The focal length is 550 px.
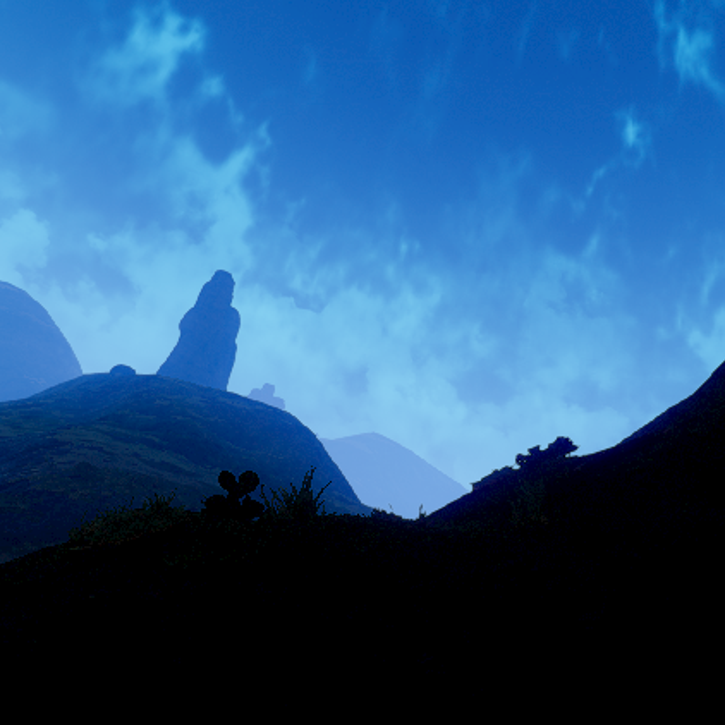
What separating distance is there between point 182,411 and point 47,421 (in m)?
13.7

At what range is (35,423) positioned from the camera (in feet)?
207

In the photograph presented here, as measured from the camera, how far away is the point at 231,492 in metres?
4.57

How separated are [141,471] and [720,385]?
144ft

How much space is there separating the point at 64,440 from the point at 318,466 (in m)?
34.5

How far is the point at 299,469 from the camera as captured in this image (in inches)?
2788

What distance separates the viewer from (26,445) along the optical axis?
1812 inches

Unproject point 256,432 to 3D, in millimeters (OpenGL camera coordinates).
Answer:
(-13478, -8858, -74607)

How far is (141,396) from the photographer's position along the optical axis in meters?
74.4

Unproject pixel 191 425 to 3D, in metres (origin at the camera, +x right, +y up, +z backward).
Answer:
(-19.18, -6.93, -65.99)

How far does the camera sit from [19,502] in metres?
31.4

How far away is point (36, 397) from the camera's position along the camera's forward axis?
8306cm

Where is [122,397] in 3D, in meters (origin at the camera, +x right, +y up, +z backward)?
(-30.51, -4.26, -75.38)

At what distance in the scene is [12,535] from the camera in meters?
28.7

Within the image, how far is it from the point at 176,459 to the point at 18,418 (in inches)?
833

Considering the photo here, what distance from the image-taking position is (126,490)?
1435 inches
